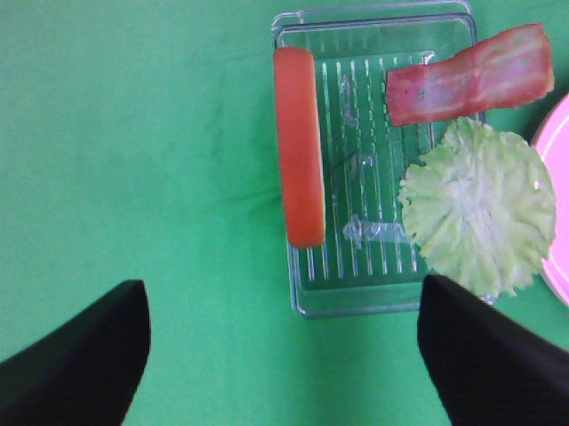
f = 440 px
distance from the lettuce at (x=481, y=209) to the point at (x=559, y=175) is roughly 84 mm
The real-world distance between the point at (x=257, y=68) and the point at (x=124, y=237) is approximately 160 mm.
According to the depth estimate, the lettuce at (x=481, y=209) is 289 mm from the camera.
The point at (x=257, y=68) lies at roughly 332 mm from the camera.
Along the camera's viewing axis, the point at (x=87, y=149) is 325 mm out.
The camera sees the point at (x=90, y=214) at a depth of 323 mm.
